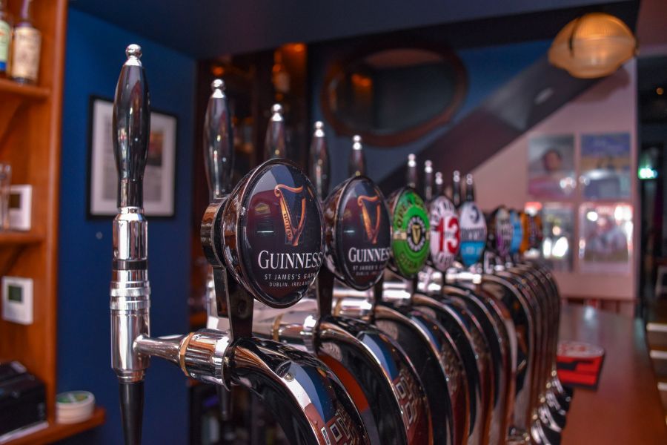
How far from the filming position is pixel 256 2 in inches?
83.0

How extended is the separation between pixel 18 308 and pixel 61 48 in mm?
919

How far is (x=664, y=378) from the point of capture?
212 inches

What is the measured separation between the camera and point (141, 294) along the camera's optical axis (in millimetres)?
622

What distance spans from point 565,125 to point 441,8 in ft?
11.3

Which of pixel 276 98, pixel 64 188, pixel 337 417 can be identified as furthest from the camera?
pixel 276 98

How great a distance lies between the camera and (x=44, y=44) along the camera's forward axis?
75.6 inches

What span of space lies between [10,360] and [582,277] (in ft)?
15.7

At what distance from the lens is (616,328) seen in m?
2.88

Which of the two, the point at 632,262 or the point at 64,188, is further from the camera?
the point at 632,262

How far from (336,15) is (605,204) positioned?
394 cm

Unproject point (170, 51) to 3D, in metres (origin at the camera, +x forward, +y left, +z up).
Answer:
(2.78, 0.81, 0.85)

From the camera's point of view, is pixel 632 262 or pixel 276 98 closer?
pixel 276 98

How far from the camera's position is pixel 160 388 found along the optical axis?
2.78m

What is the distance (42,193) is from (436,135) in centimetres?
319

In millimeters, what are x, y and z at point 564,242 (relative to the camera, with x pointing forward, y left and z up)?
(5363, -2207, -195)

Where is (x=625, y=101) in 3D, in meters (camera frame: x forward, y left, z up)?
(5.13, -2.67, 1.10)

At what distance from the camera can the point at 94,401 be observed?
2.32m

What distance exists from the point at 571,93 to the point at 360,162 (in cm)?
460

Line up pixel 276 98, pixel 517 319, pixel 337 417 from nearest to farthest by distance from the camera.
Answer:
pixel 337 417
pixel 517 319
pixel 276 98

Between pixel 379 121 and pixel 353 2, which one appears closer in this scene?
pixel 353 2

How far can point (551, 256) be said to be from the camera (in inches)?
213

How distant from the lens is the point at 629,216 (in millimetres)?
5160
